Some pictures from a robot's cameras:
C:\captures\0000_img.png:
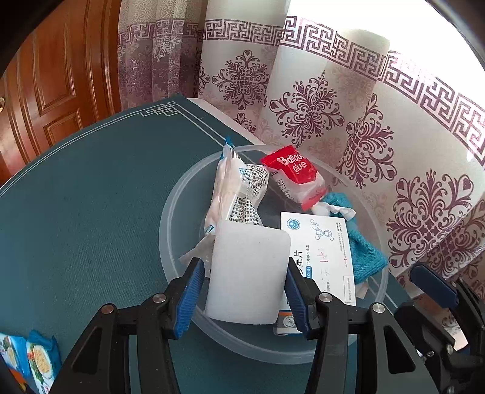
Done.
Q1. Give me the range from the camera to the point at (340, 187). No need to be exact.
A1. 0.21 m.

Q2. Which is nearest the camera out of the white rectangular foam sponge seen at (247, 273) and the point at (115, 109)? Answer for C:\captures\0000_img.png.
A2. The white rectangular foam sponge seen at (247, 273).

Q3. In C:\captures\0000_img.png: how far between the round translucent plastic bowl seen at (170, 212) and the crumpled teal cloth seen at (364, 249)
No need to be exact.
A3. 0.18 m.

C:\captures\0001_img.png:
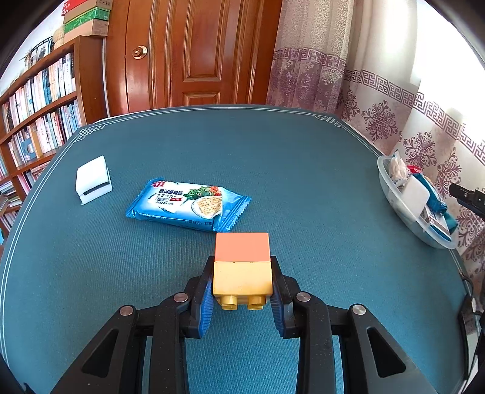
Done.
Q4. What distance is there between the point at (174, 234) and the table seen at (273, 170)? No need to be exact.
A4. 0.15 m.

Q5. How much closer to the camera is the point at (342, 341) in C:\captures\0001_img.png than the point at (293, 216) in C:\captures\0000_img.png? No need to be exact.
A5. 0.10 m.

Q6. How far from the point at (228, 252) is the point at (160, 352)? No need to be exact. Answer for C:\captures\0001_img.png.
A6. 0.07 m.

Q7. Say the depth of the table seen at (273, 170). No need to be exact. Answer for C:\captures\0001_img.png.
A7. 0.24 m.

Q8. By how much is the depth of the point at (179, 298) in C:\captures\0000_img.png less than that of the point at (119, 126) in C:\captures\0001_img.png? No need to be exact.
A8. 0.23 m.

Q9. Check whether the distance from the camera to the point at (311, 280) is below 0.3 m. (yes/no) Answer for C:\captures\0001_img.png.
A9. Yes.

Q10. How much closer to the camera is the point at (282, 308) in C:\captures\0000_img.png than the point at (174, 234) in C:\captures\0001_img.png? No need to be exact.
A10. 0.04 m.

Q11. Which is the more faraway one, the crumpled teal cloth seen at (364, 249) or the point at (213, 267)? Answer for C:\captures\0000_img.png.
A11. The crumpled teal cloth seen at (364, 249).

